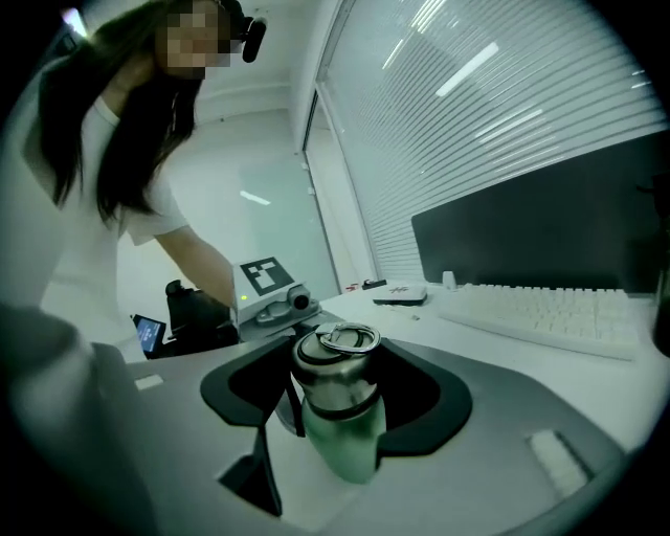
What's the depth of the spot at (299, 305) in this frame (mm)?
177 millimetres.

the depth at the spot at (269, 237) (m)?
It's 1.623 metres away.

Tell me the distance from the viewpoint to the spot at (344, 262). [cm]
About 184.6 centimetres from the camera.

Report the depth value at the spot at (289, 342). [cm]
Roughly 8.6 centimetres from the viewpoint.

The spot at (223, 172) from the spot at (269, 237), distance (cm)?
They're about 101.4 centimetres apart.

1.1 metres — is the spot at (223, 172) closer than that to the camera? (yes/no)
No

